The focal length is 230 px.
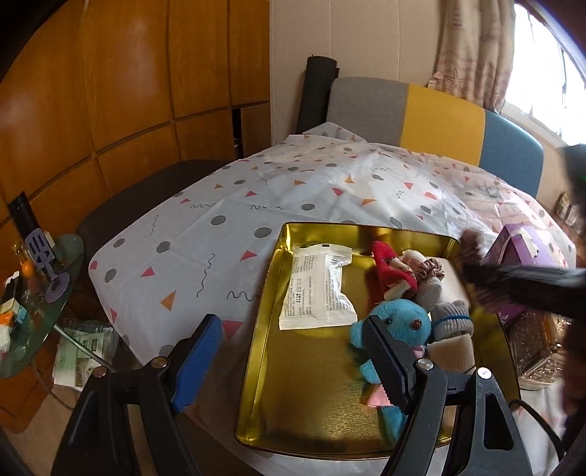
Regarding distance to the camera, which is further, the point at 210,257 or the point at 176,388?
the point at 210,257

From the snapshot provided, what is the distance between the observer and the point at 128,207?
0.500 meters

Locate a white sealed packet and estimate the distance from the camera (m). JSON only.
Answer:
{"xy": [319, 289], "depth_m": 0.240}

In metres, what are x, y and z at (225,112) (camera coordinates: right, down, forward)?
(-0.347, -0.755, 0.972)

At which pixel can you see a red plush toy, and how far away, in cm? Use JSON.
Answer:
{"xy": [392, 271], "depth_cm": 23.3}

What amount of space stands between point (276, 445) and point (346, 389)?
0.086 meters

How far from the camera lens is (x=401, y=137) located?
0.794 meters

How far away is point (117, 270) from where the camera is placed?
1.023 ft

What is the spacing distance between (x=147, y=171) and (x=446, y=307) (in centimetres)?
100.3

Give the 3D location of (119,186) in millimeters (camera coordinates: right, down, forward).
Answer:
(-642, -259, 630)

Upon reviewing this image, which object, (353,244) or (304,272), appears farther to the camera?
(353,244)

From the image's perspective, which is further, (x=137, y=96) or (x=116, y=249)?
(x=137, y=96)

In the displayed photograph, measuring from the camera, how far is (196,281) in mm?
296

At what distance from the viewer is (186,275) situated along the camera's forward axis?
0.305 m

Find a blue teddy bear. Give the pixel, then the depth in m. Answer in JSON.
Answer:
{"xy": [399, 326], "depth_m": 0.172}

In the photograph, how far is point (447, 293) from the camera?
0.794 ft

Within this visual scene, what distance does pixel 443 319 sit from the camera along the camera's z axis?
7.77 inches

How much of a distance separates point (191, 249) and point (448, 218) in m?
0.541

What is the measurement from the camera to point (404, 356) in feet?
0.248

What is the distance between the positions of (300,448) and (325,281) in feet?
0.573
